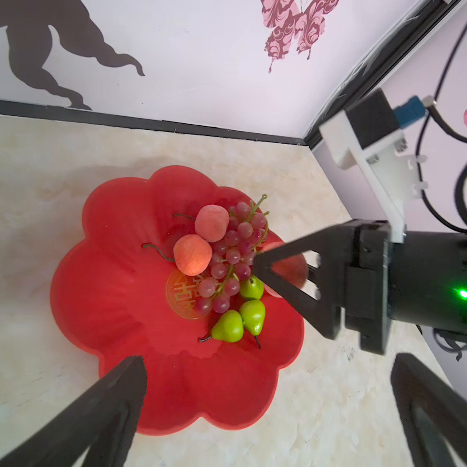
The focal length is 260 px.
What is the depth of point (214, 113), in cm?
49.3
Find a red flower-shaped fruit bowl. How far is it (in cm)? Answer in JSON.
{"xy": [214, 380], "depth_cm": 25.8}
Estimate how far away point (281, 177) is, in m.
0.54
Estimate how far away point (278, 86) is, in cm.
54.1
